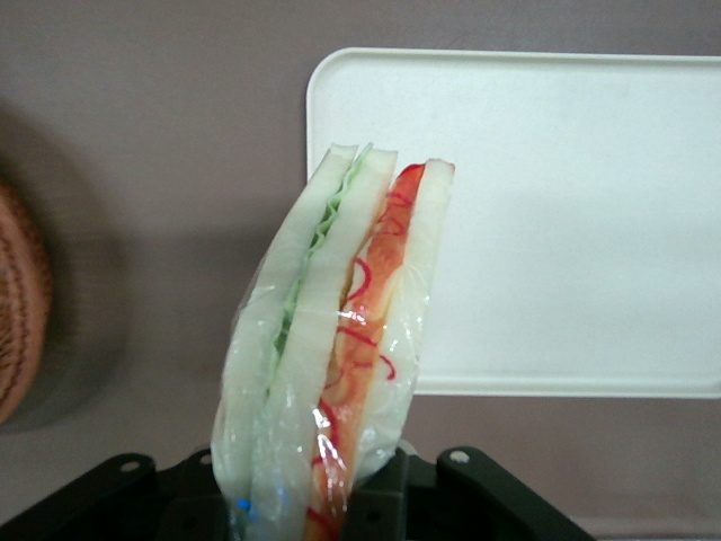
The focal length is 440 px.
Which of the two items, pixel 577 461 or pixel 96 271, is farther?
pixel 577 461

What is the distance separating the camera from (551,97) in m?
0.319

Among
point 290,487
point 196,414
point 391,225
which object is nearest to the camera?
point 290,487

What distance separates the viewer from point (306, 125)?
32.5 cm

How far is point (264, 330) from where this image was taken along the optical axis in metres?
0.120

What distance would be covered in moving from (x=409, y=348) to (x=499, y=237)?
9.80 inches

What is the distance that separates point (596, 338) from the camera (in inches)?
14.59

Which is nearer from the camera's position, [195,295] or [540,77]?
[540,77]

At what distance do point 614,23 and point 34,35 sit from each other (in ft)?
1.353

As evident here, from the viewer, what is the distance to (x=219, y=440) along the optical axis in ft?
0.369

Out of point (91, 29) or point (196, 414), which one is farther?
point (196, 414)

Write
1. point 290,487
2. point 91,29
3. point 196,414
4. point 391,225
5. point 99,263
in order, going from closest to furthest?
point 290,487
point 391,225
point 91,29
point 99,263
point 196,414

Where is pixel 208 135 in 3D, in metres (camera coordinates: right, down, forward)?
(-0.117, -0.106, 0.330)

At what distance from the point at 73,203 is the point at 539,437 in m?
0.444

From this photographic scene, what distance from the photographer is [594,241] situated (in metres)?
0.348

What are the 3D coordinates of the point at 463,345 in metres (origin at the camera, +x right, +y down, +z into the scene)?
(0.085, 0.059, 0.373)

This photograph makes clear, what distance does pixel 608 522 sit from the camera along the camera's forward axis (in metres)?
0.425

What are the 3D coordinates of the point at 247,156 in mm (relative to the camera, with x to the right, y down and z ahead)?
(-89, -92, 334)

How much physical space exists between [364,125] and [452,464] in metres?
0.269

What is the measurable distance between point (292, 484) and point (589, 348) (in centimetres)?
34.2

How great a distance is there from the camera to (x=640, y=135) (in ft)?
1.069

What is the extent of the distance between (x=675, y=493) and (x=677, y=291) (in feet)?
0.672

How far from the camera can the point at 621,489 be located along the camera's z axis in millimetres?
414
